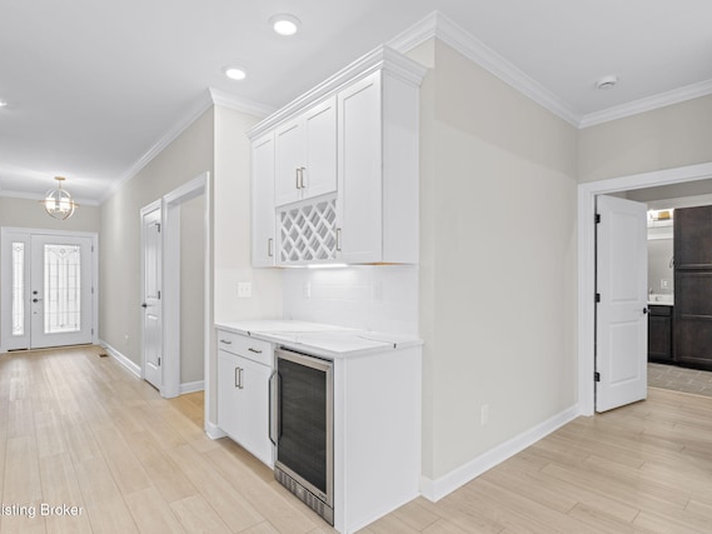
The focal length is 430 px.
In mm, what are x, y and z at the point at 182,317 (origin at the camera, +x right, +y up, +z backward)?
(-1863, -536, -4490)

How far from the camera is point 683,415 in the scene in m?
3.80

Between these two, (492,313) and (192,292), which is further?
(192,292)

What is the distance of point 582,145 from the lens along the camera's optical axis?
387 cm

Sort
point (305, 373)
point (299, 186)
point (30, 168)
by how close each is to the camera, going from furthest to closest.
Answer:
point (30, 168)
point (299, 186)
point (305, 373)

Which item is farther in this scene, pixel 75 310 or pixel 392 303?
pixel 75 310

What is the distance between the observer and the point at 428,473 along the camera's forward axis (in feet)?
7.93

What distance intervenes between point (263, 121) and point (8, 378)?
477cm

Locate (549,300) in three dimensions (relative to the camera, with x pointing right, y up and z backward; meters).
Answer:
(1.55, -0.27, -3.46)

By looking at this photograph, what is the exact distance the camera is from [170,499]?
92.9 inches

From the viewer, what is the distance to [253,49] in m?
2.72

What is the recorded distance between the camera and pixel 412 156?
2.48 m

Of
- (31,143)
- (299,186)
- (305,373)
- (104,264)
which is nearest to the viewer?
(305,373)

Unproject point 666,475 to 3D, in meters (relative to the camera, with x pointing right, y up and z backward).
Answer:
(1.93, -1.30, -2.71)

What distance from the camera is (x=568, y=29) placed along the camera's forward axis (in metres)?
2.52

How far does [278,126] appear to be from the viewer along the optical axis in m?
3.02

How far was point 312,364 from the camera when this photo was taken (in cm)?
224

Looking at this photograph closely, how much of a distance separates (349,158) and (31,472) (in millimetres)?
2831

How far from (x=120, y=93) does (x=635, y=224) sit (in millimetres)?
4725

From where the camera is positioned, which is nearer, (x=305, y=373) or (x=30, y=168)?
(x=305, y=373)

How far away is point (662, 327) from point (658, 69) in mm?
4259

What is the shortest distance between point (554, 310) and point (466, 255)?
137 centimetres

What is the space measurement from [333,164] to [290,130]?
552 millimetres
